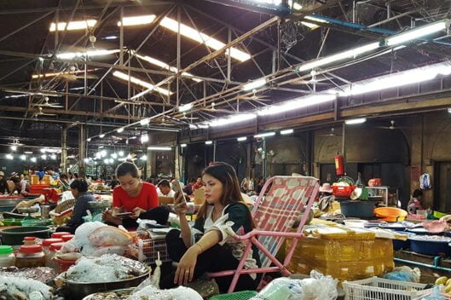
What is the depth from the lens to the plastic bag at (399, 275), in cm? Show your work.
Edge pixels: (383, 274), (420, 278)
True span parallel to the image plane ≈ 34.4 cm
Span in the image = √((420 - 383)² + (278 - 274)²) = 37 px
Focal length ≈ 390 px
Depth = focal length × true span / span in the image = 390 × 34.4 / 37 = 362.6 cm
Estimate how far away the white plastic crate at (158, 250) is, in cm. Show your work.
Edge pixels: (141, 260), (170, 260)
True span parallel to the image plane ≈ 24.1 cm
Span in the image = 170 - 141 = 29 px
Depth = focal length × true span / span in the image = 390 × 24.1 / 29 = 324.1 cm
